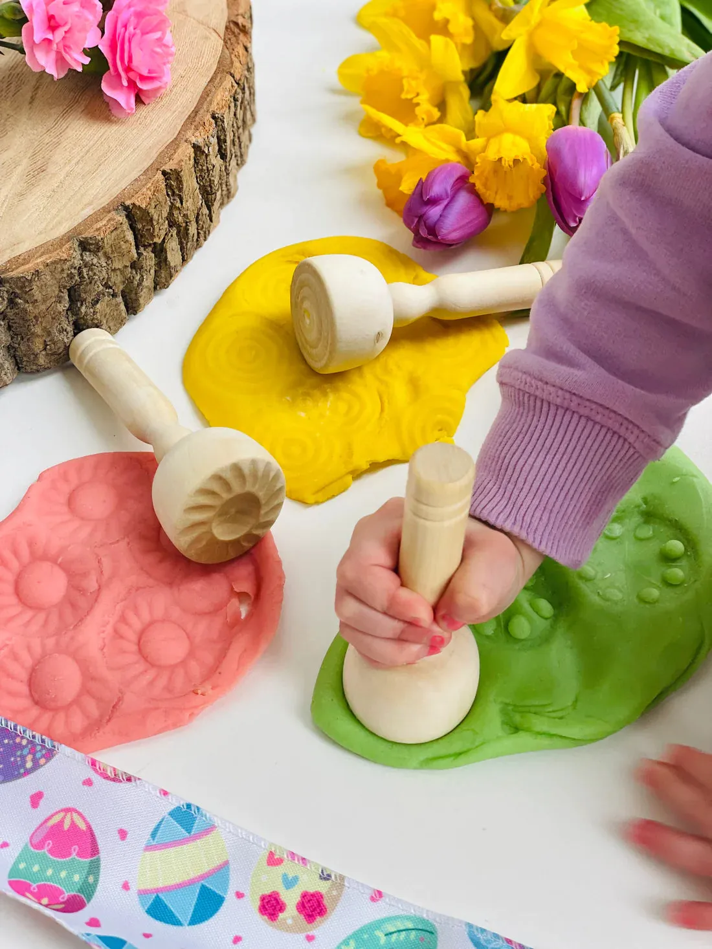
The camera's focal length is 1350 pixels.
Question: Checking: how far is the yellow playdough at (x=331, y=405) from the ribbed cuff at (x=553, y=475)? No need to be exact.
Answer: 15 centimetres

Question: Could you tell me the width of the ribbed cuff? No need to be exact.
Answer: 5 centimetres

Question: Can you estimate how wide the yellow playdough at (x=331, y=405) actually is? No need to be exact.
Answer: 13 centimetres

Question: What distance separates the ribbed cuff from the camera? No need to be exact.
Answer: 47 centimetres

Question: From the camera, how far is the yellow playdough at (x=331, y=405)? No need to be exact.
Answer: 59 centimetres

